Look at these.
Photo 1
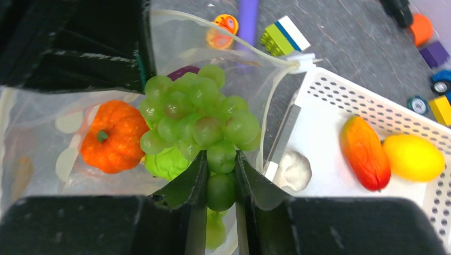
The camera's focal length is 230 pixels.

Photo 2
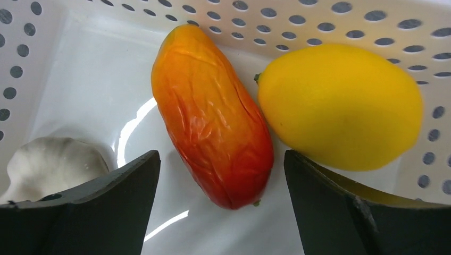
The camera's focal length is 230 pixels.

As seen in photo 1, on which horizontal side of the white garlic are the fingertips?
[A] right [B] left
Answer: B
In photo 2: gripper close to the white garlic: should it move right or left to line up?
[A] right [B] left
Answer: B
